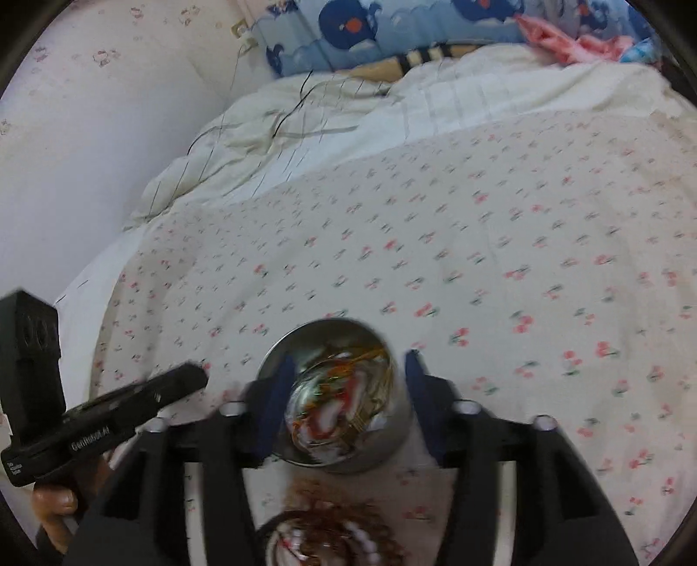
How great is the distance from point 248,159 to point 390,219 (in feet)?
1.931

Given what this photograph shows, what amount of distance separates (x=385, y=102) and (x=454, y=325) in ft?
2.066

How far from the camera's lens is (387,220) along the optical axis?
0.288 m

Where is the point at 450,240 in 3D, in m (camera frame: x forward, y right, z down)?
(0.231, 0.092, -0.048)

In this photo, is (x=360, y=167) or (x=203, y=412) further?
(x=360, y=167)

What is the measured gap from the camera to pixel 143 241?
0.398 m

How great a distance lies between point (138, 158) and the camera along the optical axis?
0.568m

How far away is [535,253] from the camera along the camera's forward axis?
0.582ft

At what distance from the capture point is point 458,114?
0.395 m

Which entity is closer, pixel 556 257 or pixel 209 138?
pixel 556 257

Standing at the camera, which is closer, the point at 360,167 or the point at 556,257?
the point at 556,257

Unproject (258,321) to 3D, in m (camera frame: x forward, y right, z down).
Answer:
(0.268, -0.095, 0.030)

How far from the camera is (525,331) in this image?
148 mm

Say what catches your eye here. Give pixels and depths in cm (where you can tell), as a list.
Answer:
- bowl (331, 324): 18.2 cm
- wall (87, 153)

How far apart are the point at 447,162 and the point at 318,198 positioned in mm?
192

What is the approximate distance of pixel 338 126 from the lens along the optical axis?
0.559 metres

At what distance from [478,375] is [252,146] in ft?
2.582

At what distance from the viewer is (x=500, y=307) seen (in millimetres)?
168
